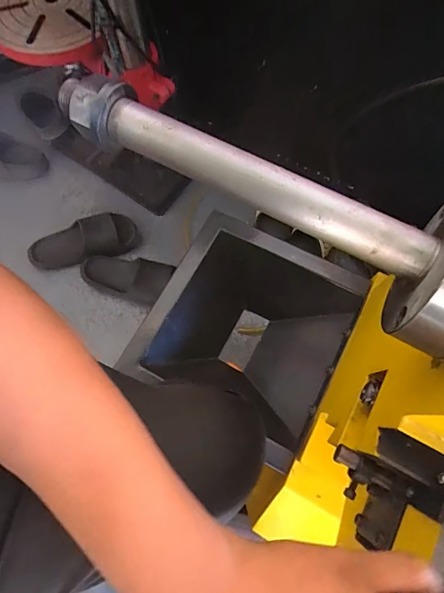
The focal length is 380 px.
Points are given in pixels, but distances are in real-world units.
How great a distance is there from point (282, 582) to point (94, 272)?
33.00 inches

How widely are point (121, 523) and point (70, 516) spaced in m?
0.030

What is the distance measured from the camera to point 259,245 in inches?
22.50

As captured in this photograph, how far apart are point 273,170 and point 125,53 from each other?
59.2cm

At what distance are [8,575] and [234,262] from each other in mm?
439

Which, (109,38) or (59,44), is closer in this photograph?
(109,38)

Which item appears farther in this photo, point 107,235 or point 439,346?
point 107,235

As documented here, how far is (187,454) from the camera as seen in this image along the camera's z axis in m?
0.342

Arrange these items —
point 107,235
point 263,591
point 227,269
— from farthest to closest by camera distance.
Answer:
point 107,235, point 227,269, point 263,591

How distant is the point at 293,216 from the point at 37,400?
6.76 inches

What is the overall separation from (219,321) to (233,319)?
2.4cm

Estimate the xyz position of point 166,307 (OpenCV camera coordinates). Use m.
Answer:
(-0.081, 0.016, 0.546)

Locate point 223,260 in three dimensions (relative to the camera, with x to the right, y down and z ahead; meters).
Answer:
(0.002, -0.056, 0.587)

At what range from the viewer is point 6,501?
0.989 feet

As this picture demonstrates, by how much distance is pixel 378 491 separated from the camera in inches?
13.17

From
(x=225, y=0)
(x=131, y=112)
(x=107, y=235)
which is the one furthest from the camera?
(x=107, y=235)

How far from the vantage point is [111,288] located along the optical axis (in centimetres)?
92.1

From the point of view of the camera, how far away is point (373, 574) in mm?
198

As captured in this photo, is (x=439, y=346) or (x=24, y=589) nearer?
(x=439, y=346)

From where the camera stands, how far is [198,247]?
0.591m

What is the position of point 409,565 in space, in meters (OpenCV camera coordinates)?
(0.097, 0.139, 0.199)

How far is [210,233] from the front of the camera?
0.592 meters

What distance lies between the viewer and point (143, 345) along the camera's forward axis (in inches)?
20.74
